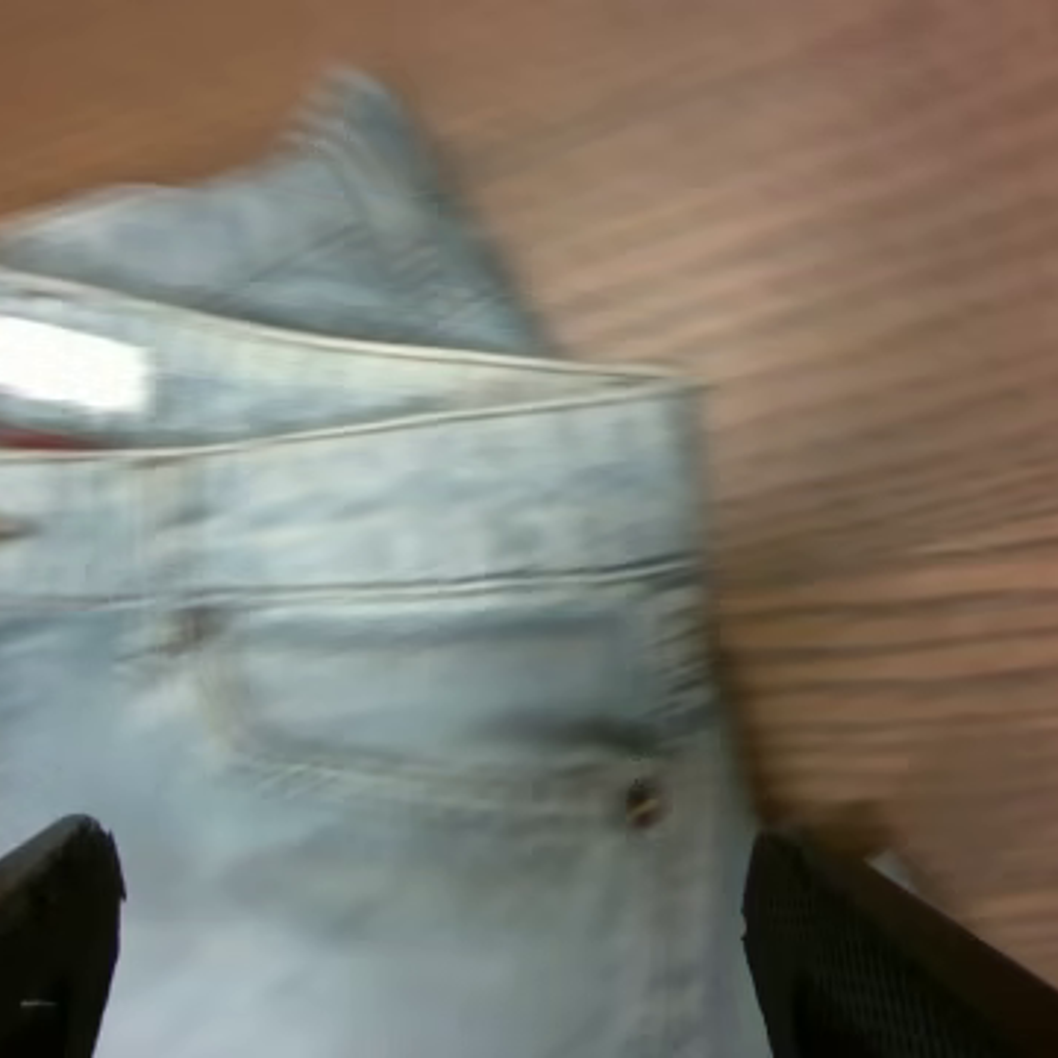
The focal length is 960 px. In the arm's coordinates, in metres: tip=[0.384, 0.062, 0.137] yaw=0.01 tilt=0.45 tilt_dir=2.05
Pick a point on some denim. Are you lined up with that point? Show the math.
Denim: pixel (298, 627)
Spot straight below the gripper: (552, 654)
Offset right in the picture ≈ -0.062 m
Offset up in the picture ≈ 0.005 m
Picture right, in the arm's axes = (cos(yaw), sin(yaw)) = (cos(0.01), sin(0.01)) = (1.000, 0.010)
Picture up, in the arm's axes = (-sin(yaw), cos(yaw)) = (-0.010, 1.000)
Move = offset right × picture right + offset up × picture up = -0.062 × (1.000, 0.010) + 0.005 × (-0.010, 1.000) = (-0.062, 0.004) m
Goal = tip + move = (0.384, 0.062) + (-0.062, 0.004) = (0.322, 0.066) m
Length of the move = √((-0.062)² + 0.004²) = 0.062 m
Lined up (within 0.02 m)? 0.062 ≥ 0.02, so no
